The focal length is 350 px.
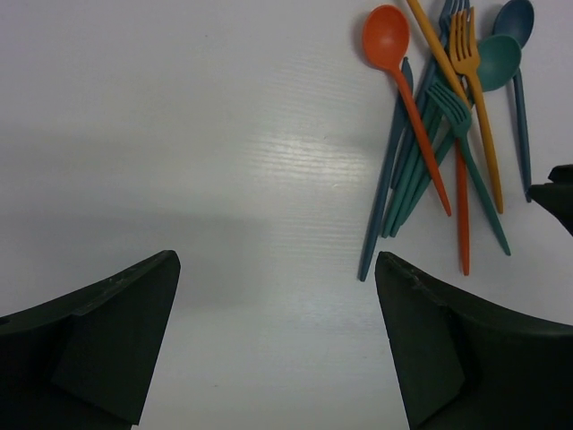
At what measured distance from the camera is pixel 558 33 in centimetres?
30.8

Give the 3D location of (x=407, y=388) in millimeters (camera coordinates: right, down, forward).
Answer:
(38, 54, 112)

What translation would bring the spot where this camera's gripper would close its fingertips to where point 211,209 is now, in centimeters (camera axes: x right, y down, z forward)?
(-5.3, -2.4, 11.7)

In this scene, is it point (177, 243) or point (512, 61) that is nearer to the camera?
point (177, 243)

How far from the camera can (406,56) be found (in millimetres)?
282

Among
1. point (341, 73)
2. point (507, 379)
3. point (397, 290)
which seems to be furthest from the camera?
point (341, 73)

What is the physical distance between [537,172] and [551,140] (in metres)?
0.032

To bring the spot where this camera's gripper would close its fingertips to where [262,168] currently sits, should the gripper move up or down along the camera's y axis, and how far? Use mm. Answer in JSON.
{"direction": "up", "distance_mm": 56}

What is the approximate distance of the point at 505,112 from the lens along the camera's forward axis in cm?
30.8

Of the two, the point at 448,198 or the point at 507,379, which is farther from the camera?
the point at 448,198

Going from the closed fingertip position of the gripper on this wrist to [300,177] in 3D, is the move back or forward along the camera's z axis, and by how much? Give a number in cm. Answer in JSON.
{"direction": "forward", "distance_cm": 12.8}

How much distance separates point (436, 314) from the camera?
0.090 metres

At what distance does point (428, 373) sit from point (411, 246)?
0.732ft

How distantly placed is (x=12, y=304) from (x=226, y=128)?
19.7 centimetres

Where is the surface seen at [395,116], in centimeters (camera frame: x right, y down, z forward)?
(8.7, -8.5, 28.5)

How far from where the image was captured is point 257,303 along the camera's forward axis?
28.4 centimetres

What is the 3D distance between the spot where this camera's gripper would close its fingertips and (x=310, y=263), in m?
0.143

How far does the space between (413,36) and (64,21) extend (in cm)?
25.5

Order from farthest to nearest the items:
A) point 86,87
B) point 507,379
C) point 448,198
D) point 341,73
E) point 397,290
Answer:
point 448,198 → point 341,73 → point 86,87 → point 397,290 → point 507,379

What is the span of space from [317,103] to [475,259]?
205 mm

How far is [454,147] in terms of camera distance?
30.2 cm

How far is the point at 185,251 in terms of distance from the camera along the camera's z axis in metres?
0.267

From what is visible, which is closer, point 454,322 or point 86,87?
point 454,322

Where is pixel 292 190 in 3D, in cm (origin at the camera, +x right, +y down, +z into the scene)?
(0.3, -2.3, 27.7)

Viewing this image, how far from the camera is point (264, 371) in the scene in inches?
11.58

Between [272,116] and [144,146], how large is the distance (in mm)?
96

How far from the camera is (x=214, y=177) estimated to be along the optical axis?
26.3cm
